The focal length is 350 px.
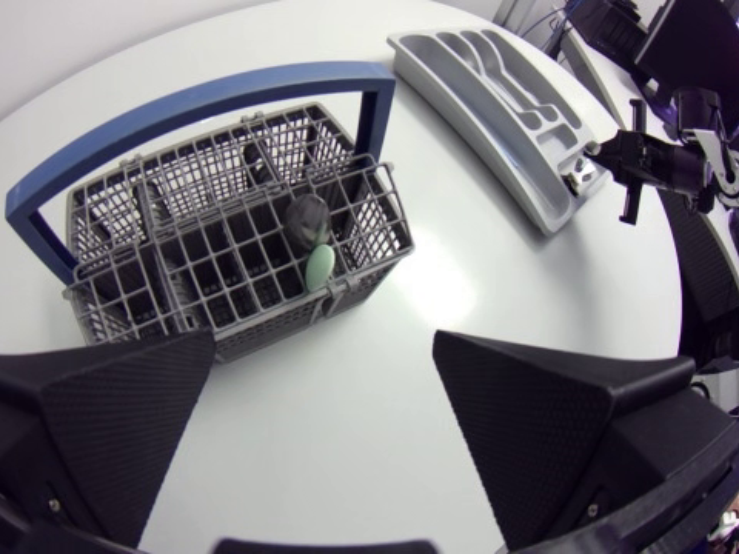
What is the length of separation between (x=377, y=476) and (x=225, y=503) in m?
0.138

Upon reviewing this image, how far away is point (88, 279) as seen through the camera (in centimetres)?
15.4

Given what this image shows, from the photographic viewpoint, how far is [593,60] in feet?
2.586

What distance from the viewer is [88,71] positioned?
35.2 cm

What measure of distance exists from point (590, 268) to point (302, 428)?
0.428 m

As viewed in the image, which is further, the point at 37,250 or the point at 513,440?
the point at 37,250

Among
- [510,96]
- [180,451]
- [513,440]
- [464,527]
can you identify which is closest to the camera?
[513,440]

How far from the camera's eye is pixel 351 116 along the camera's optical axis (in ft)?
1.371

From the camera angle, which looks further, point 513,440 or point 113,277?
point 113,277

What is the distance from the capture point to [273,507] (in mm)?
250

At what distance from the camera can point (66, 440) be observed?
35 millimetres

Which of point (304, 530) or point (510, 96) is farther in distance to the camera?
point (510, 96)

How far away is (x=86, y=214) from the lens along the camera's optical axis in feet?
0.587

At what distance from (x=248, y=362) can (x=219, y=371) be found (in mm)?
28

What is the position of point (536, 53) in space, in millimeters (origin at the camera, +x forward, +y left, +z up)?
(657, -433, 530)

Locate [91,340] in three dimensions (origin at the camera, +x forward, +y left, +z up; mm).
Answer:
(156, 161, -42)

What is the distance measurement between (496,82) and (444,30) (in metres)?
0.133

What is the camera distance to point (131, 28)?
1.218 feet

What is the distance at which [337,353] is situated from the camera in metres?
0.313

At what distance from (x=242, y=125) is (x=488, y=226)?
0.990 feet

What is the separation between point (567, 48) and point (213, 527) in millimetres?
1568

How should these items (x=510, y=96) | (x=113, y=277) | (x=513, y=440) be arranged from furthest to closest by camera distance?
(x=510, y=96) → (x=113, y=277) → (x=513, y=440)

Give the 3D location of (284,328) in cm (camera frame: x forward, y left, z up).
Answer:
(26.5, 6.6, -4.1)
